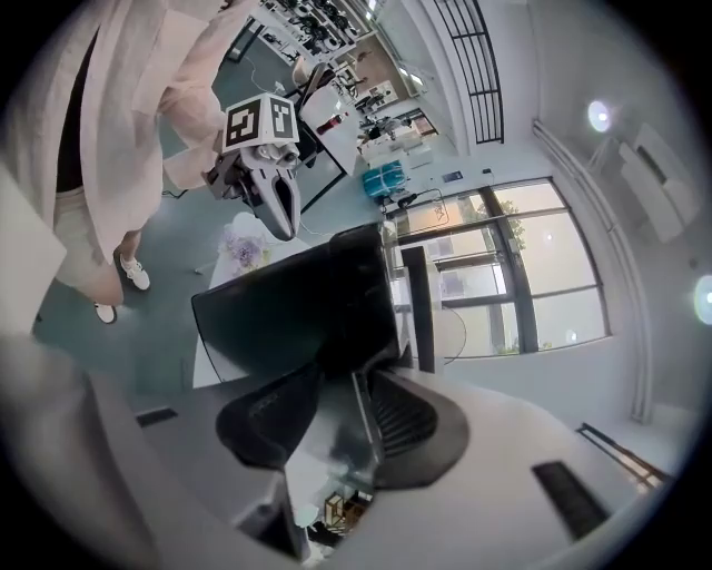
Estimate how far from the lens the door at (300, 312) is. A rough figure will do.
4 in
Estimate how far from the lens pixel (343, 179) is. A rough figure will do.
113 in
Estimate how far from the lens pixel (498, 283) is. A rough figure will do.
99 in
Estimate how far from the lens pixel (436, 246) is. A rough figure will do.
134 in
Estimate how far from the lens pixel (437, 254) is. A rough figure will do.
132 in
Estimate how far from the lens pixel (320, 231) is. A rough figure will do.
82 in
